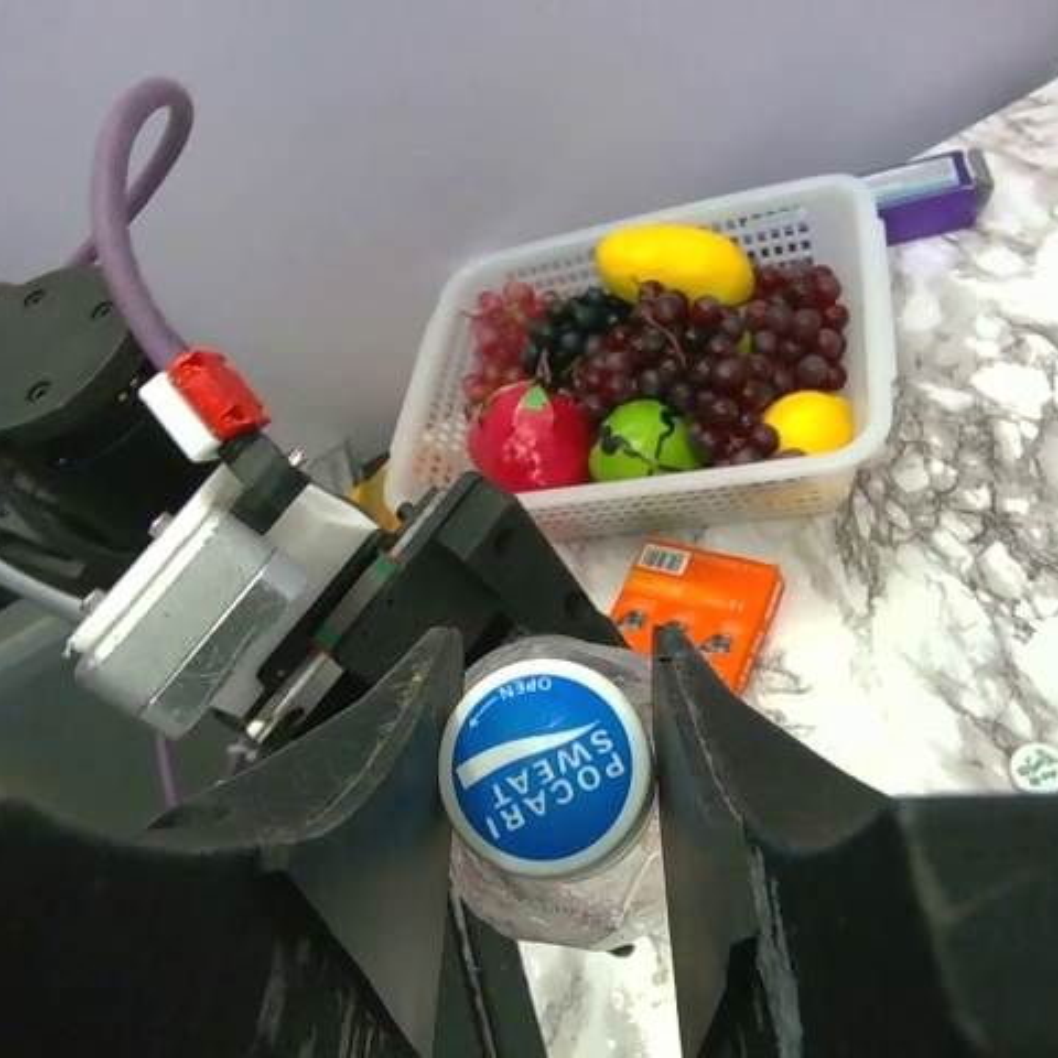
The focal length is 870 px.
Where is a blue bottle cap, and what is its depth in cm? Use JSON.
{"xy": [547, 754], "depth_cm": 11.8}
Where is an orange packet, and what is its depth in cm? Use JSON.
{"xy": [724, 596], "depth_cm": 56.5}
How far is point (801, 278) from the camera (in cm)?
62.3
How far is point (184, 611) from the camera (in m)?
0.164
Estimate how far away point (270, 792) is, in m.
0.080
